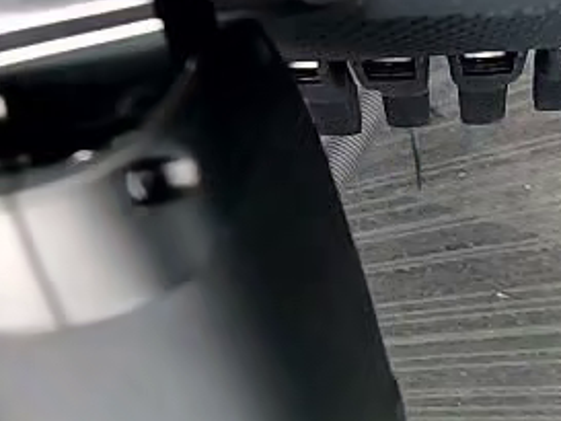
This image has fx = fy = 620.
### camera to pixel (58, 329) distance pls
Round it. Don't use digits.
Five centimetres

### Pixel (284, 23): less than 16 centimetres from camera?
Yes

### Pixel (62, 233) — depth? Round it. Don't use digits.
Five centimetres

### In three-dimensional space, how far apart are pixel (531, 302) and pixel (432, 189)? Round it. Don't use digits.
Nineteen centimetres

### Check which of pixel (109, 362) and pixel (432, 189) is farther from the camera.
Pixel (432, 189)

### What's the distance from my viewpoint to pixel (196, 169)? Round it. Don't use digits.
Five centimetres

